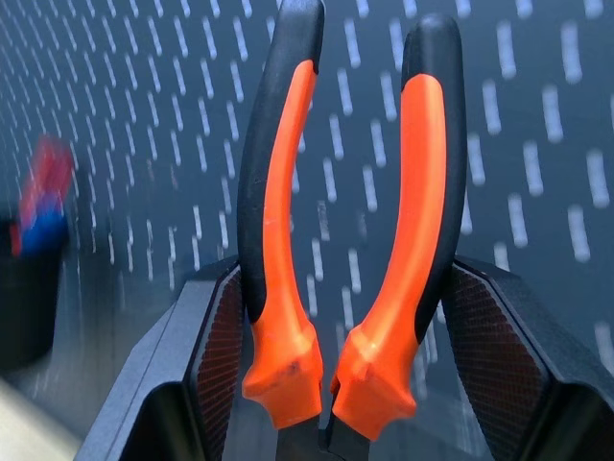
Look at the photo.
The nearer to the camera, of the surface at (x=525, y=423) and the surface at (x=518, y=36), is the surface at (x=525, y=423).
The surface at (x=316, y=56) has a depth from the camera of 89 mm.
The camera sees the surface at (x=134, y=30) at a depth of 212 mm.
